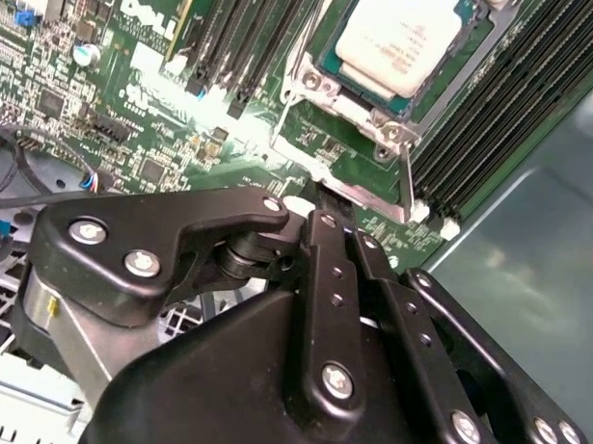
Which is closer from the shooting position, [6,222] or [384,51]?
[384,51]

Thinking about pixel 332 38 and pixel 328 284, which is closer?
pixel 328 284

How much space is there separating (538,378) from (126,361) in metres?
0.143

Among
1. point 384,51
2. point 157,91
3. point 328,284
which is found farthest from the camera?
point 157,91

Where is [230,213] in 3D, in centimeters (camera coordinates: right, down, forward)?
(-1.7, -0.2, 10.0)

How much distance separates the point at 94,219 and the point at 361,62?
13.7 cm

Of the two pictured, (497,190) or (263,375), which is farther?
(497,190)

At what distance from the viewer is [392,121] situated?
0.605 ft

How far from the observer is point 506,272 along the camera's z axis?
6.91 inches

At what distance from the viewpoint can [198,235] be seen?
0.295 feet

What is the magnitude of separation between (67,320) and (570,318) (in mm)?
159

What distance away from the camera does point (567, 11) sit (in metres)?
0.161

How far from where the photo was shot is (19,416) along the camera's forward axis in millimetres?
191

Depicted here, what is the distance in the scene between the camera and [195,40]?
165 millimetres

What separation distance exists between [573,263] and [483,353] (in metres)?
0.079

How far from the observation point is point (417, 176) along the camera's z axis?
200 mm

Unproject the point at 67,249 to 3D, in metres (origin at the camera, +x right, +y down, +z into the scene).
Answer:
(-0.039, 0.005, 0.064)

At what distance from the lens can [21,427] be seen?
0.195m

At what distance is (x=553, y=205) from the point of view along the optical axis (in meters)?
0.169

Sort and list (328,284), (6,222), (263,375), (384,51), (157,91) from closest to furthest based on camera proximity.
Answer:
(263,375), (328,284), (384,51), (157,91), (6,222)

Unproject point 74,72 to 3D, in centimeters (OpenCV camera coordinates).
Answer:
(-10.8, -7.3, 18.4)

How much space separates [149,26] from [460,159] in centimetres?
16.2

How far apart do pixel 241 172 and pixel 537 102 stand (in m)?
0.149
